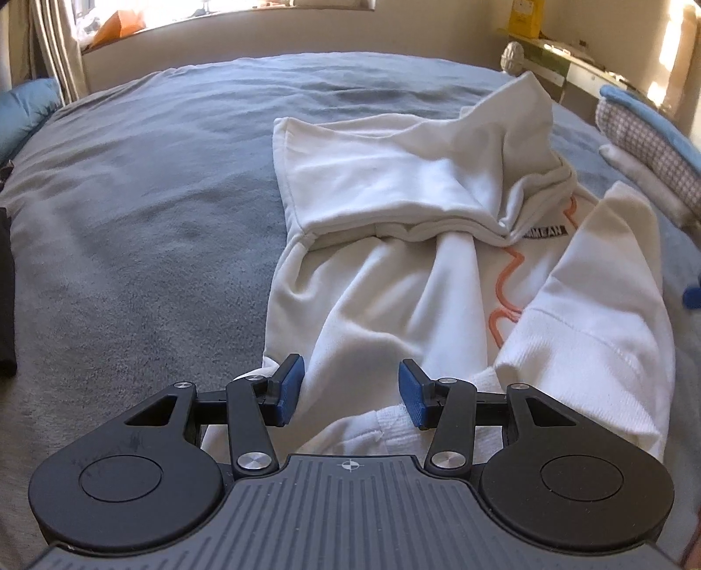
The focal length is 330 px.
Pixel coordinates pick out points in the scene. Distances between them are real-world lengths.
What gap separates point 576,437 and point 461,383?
0.145ft

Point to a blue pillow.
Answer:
[26,110]

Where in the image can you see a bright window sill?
[183, 13]

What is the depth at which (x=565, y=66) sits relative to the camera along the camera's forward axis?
3.332ft

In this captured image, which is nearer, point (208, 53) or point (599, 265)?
point (599, 265)

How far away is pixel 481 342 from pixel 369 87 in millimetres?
511

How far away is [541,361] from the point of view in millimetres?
152

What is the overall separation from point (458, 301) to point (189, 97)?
557 millimetres

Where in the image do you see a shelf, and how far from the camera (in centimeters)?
(569, 56), 96.0 centimeters

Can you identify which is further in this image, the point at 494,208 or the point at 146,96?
the point at 146,96

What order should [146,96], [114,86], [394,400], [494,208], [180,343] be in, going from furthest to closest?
[114,86]
[146,96]
[494,208]
[180,343]
[394,400]

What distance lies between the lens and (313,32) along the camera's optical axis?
1174 mm

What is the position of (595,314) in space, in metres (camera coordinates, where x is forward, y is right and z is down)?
(0.167, 0.155, 0.016)

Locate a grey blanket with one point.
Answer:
(153, 183)

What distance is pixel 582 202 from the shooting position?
0.266 meters

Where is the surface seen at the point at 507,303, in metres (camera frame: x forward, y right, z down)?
(0.209, 0.107, 0.009)

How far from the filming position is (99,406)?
0.452 ft

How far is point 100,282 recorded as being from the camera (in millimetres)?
193

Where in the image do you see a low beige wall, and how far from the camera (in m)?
(307, 40), 1.195 m

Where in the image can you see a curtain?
(56,49)

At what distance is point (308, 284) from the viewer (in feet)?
0.649

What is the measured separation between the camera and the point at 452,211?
22.1 centimetres

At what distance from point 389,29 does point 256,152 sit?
148.0cm
